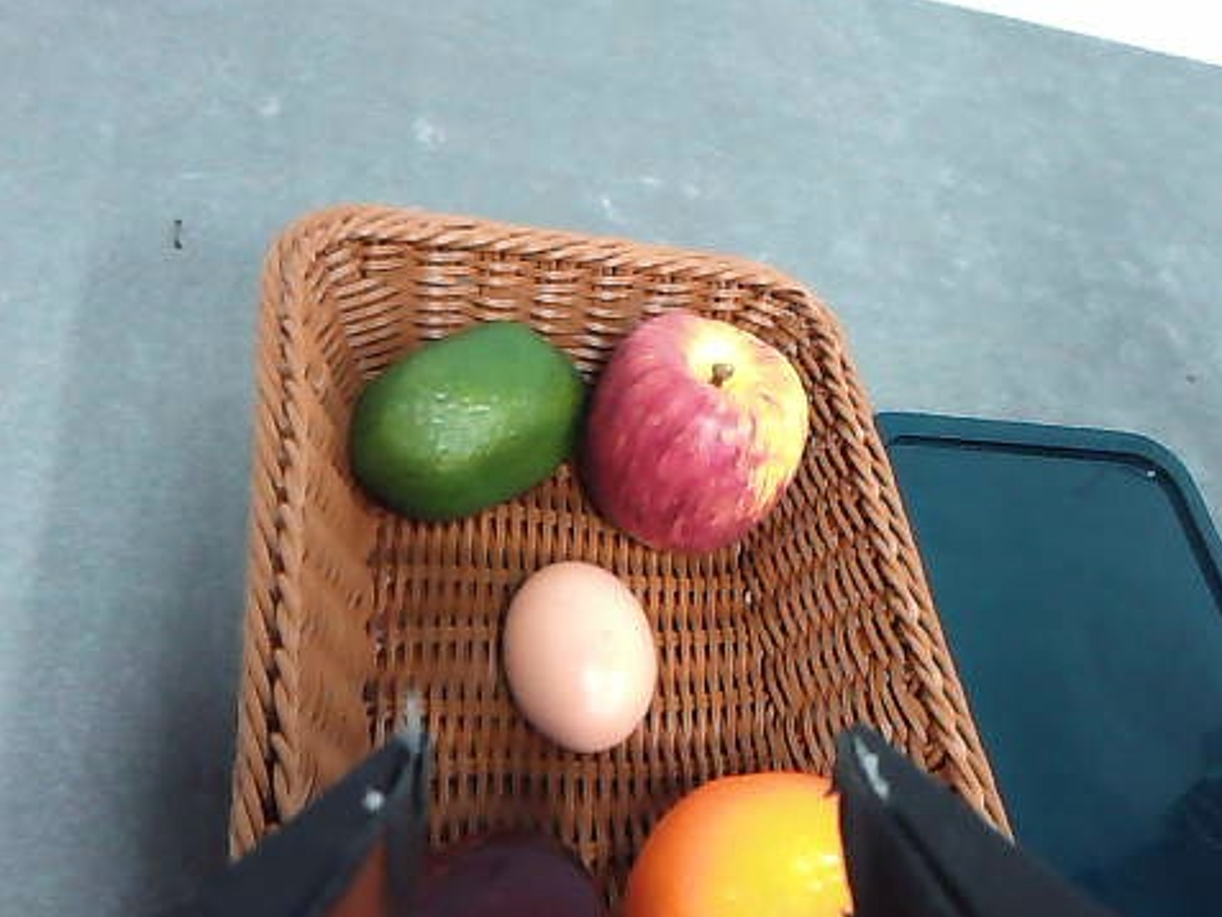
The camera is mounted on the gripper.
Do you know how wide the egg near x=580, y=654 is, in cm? 4.4cm
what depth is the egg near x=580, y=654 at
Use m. 0.327m
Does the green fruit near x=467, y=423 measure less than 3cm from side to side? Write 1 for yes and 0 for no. 0
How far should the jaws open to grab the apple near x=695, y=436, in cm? 6.8cm
